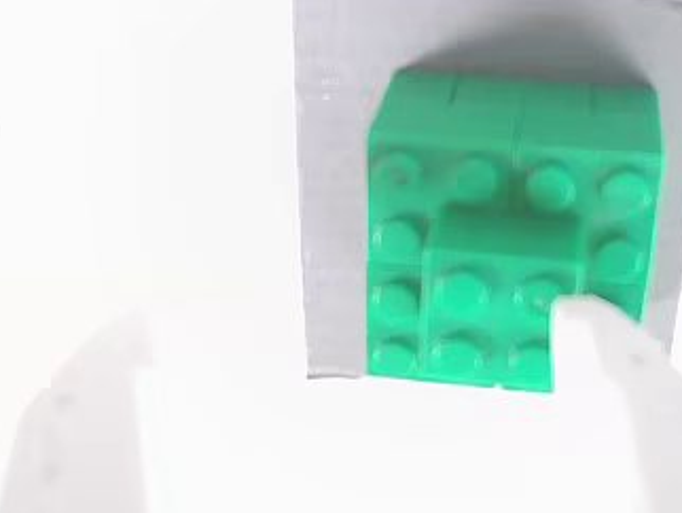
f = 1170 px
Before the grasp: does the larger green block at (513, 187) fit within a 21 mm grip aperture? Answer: No
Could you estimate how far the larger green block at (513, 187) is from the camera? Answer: 0.123 m
